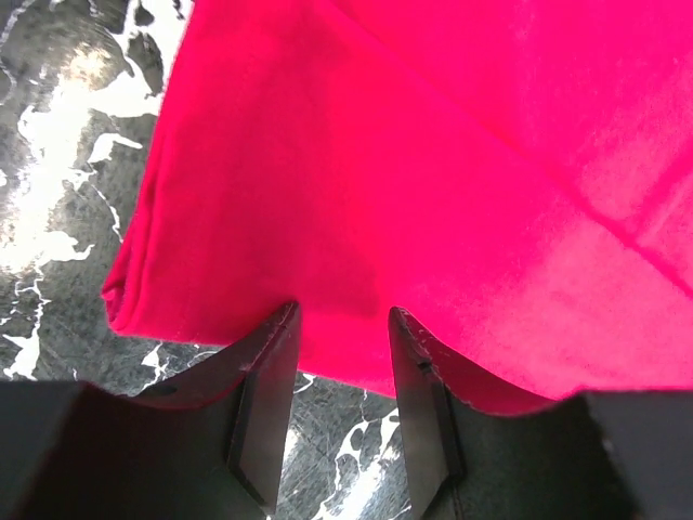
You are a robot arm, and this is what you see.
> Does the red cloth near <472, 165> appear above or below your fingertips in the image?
The red cloth near <472, 165> appears above the fingertips in the image.
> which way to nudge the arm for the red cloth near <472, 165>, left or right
Looks like right.
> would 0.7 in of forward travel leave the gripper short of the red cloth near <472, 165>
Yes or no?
Yes
